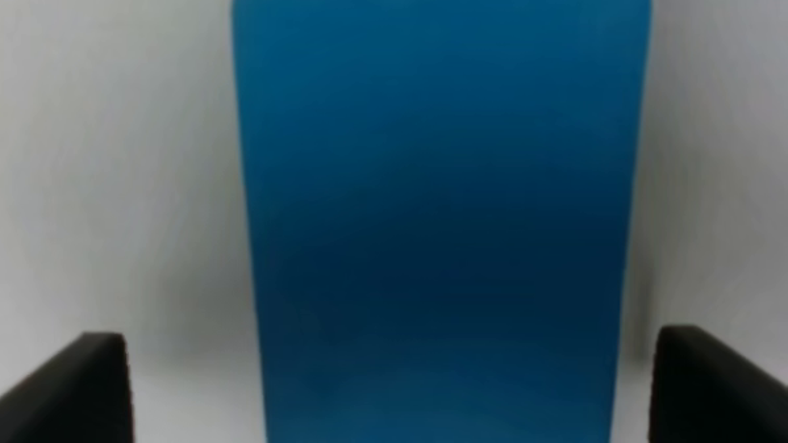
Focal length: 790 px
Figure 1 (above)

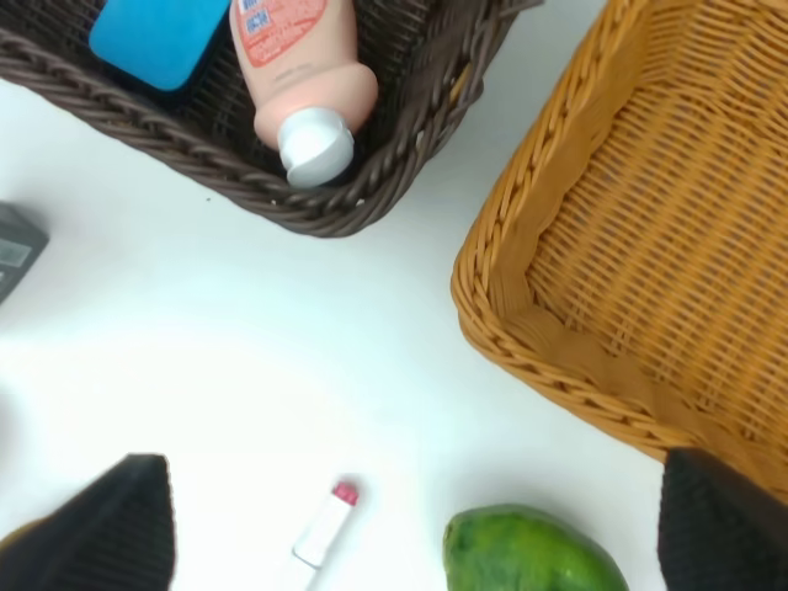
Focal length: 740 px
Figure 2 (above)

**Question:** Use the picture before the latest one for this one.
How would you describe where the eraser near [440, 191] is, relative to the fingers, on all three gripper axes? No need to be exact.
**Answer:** Move 0 cm to the right, 3 cm up and 0 cm back.

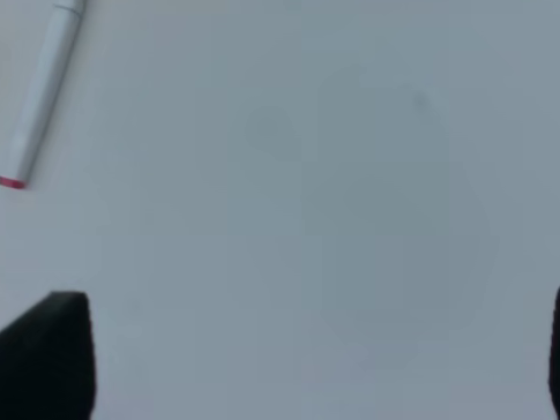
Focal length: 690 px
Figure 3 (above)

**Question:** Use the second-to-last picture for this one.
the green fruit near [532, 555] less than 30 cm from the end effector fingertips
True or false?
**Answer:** true

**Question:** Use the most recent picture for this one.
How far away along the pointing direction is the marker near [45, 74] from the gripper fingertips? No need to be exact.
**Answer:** Around 32 cm forward.

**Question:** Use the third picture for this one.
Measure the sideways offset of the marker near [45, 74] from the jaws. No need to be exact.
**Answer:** Something like 16 cm to the left.

